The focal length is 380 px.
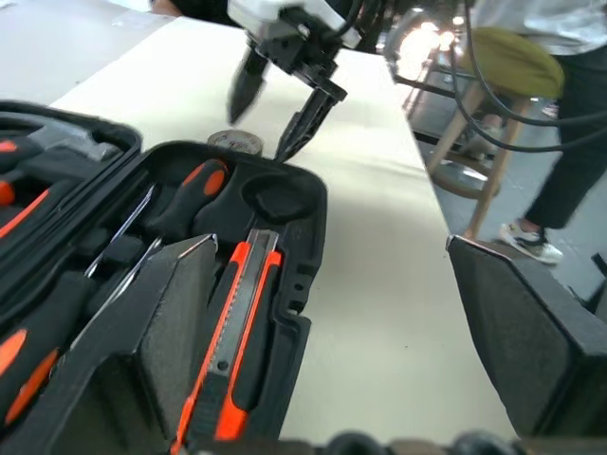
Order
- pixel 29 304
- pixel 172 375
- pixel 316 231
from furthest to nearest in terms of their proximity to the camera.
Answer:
pixel 316 231 → pixel 29 304 → pixel 172 375

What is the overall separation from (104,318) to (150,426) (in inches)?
0.82

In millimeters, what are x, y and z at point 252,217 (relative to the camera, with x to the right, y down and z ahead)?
(-34, -9, 257)

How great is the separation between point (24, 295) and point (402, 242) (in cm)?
23.3

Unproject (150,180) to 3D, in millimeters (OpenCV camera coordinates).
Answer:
(-112, -37, 274)

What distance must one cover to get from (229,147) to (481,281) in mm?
251

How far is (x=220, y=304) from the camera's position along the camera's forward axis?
0.663 ft

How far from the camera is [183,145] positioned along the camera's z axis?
0.28 m

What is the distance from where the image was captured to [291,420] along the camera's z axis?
0.544 feet

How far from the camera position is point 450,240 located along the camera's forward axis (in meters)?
0.10

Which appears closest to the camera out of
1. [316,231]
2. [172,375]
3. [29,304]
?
[172,375]

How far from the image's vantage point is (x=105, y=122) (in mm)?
292

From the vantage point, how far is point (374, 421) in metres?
0.17

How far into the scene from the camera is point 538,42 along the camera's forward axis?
3.301 ft

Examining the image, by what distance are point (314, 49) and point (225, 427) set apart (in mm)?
223

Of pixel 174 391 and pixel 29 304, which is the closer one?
pixel 174 391

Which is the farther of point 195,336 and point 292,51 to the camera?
point 292,51

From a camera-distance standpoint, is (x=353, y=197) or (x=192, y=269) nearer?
(x=192, y=269)

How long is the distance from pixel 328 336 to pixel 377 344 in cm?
2.7

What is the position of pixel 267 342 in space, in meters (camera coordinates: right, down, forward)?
(-0.018, 0.057, 0.191)

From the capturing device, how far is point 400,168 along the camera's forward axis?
0.36 meters

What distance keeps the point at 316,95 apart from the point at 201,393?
0.678ft

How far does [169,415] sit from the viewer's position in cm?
6.9
